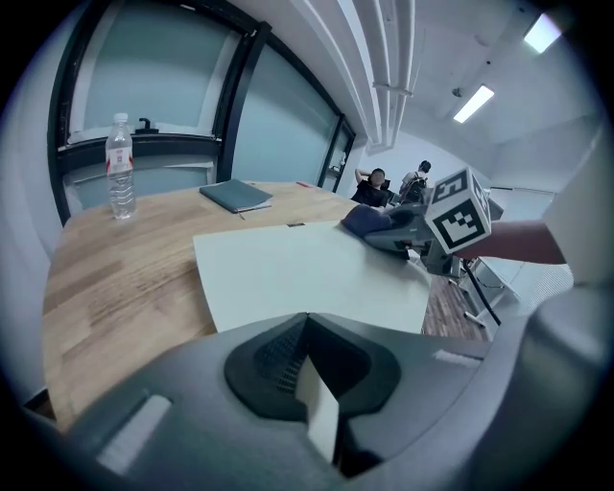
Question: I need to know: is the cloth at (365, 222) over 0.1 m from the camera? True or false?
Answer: true

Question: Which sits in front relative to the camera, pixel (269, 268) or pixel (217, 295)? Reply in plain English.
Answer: Should be pixel (217, 295).

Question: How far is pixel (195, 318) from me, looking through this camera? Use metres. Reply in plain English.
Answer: It's about 0.125 m away.

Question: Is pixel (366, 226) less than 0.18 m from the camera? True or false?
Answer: false

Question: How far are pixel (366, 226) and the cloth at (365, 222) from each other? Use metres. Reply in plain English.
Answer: My estimate is 0.009 m.

